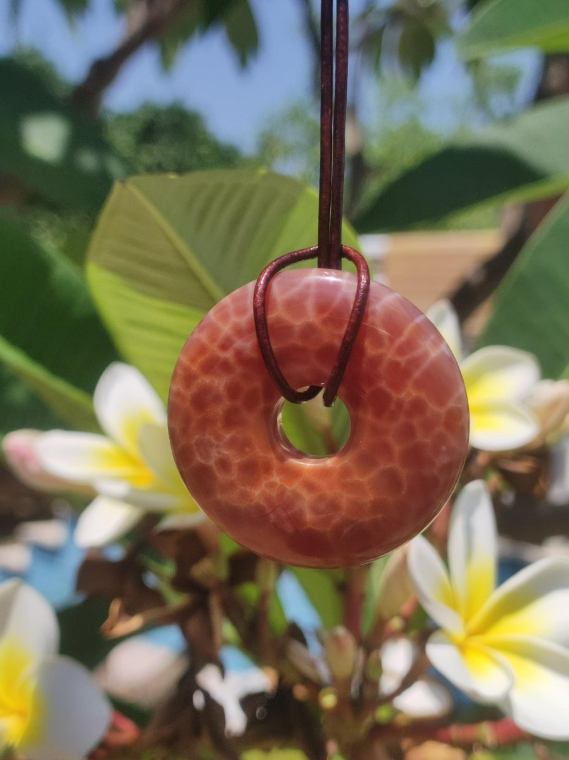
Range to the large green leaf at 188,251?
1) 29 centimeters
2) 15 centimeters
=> 1) 29 centimeters
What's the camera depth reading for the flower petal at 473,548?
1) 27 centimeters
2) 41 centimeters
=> 1) 27 centimeters
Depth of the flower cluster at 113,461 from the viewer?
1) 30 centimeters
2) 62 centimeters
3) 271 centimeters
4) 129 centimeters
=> 1) 30 centimeters
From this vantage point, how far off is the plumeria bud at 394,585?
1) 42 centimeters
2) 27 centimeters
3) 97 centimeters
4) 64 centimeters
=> 2) 27 centimeters
